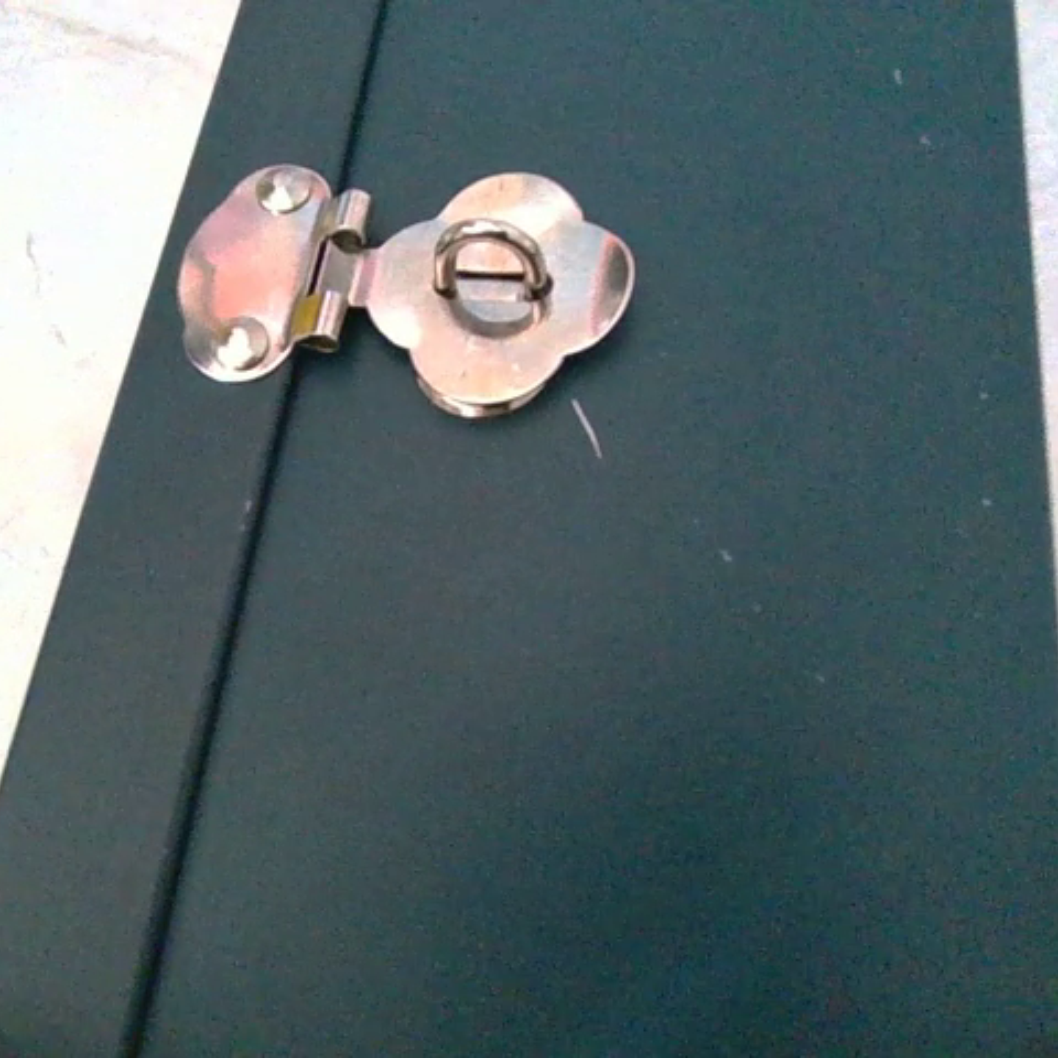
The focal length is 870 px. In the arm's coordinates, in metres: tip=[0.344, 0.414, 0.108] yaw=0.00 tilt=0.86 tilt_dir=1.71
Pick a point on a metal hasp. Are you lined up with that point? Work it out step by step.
Metal hasp: at (499, 287)
Spot straight below the gripper: (435, 858)
Gap right in the image: about 0.012 m
Gap up in the image: about 0.042 m
Image right, in the arm's axes = (cos(yaw), sin(yaw)) = (cos(0.00), sin(0.00)) = (1.000, 0.000)
Image up, in the arm's axes = (-sin(yaw), cos(yaw)) = (0.000, 1.000)
Move = gap right * image right + gap up * image up = 0.012 * (1.000, 0.000) + 0.042 * (0.000, 1.000) = (0.012, 0.042) m
Goal = tip + move = (0.344, 0.414) + (0.012, 0.042) = (0.356, 0.456) m
Length of the move = sqrt(0.012^2 + 0.042^2) = 0.044 m
Lined up (within 0.02 m)? 0.044 >= 0.02, so no
